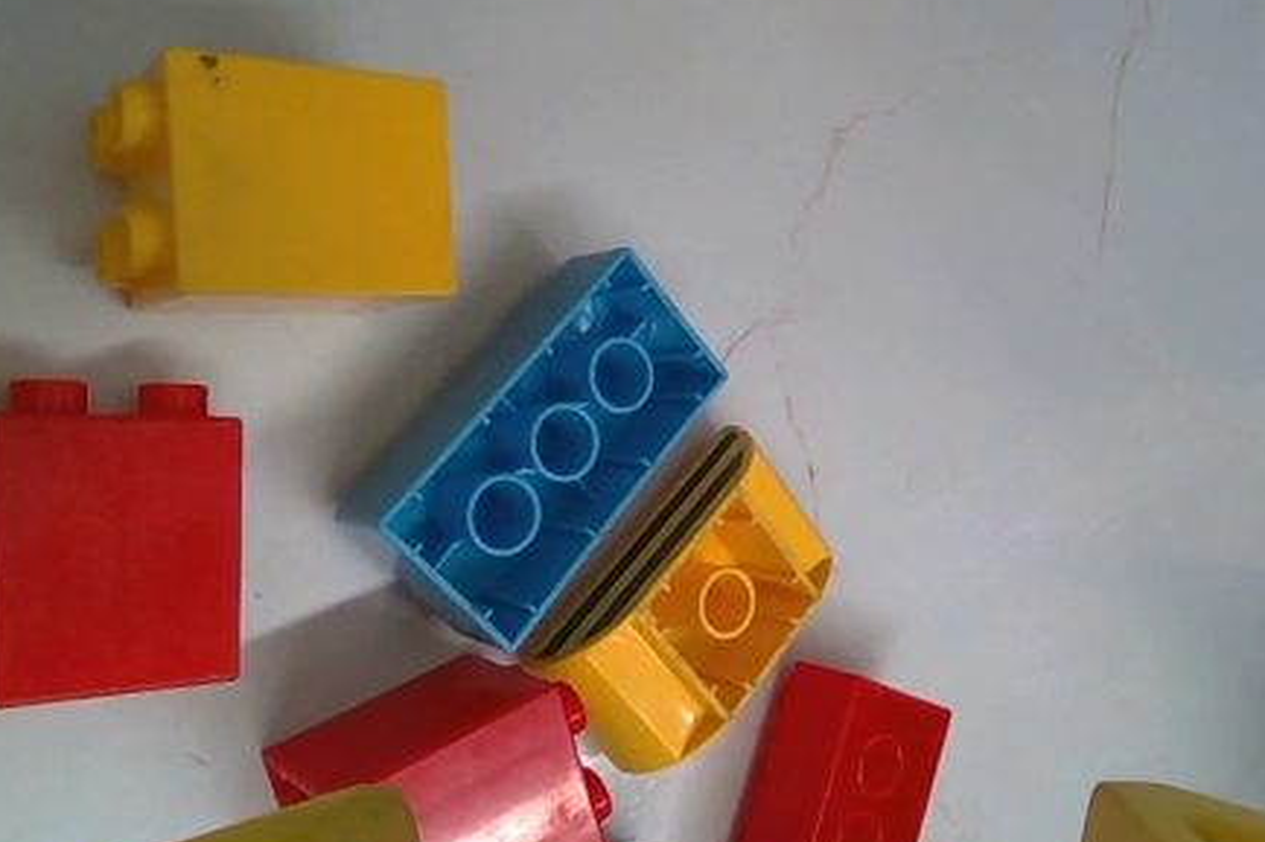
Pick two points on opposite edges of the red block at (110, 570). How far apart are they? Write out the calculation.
True size: about 3.7 cm
Edge pixels: (110, 415), (110, 691)
Apparent size = 691 - 415 = 276 px
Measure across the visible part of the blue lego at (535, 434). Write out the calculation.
True size: about 3.6 cm
Edge pixels: (465, 370), (622, 513)
Apparent size = sqrt((622 - 465)^2 + (513 - 370)^2) = 212 px
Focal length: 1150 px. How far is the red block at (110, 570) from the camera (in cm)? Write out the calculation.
Depth = focal length * true size / apparent size = 1150 * 3.7 / 276 = 15.4 cm
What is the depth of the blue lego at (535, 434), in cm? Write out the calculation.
Depth = focal length * true size / apparent size = 1150 * 3.6 / 212 = 19.5 cm
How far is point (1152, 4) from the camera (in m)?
0.341
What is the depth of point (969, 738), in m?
0.287
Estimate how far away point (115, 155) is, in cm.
15.3
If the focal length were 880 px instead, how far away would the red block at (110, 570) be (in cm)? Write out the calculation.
Depth = focal length * true size / apparent size = 880 * 3.7 / 276 = 11.8 cm
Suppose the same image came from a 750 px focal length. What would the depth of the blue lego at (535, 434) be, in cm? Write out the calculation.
Depth = focal length * true size / apparent size = 750 * 3.6 / 212 = 12.7 cm
